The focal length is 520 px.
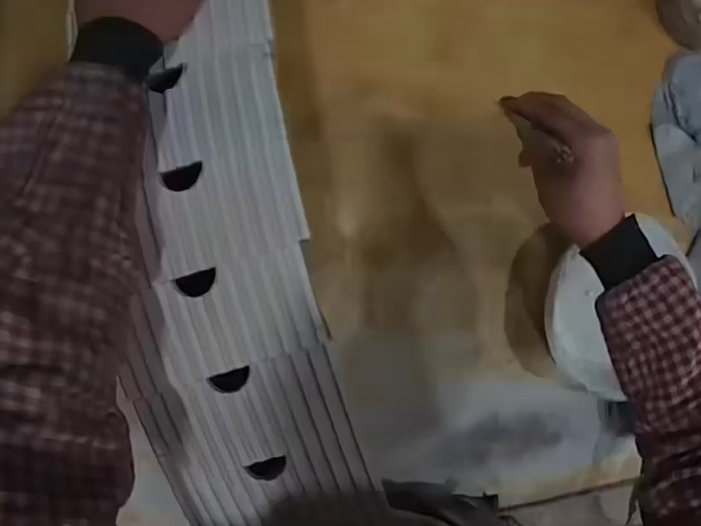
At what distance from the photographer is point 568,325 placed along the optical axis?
48.4 centimetres

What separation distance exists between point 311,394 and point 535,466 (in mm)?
364

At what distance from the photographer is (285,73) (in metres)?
0.482

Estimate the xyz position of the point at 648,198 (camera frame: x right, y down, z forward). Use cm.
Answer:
(34.5, -7.9, 52.7)

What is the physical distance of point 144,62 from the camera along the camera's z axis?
0.271 m

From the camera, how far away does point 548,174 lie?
1.041 feet

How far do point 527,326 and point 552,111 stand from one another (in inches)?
10.88

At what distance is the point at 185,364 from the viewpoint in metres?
0.308

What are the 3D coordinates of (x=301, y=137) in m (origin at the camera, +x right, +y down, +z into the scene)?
(-0.050, -0.120, 0.490)

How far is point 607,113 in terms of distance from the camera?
1.677ft

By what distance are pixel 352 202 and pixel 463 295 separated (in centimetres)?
14.5

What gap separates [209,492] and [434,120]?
387 millimetres

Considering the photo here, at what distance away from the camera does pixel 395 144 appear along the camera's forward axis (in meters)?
0.493

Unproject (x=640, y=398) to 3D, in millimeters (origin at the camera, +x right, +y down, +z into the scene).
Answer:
(196, 95, 305)

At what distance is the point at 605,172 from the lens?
303 mm

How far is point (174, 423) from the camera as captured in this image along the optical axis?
30.7 cm
